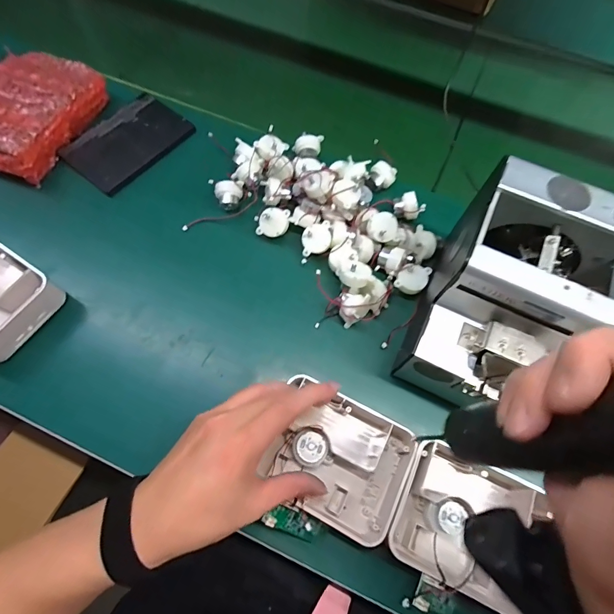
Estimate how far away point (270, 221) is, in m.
0.418
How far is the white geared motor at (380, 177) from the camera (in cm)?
46.0
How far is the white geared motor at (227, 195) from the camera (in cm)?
44.5
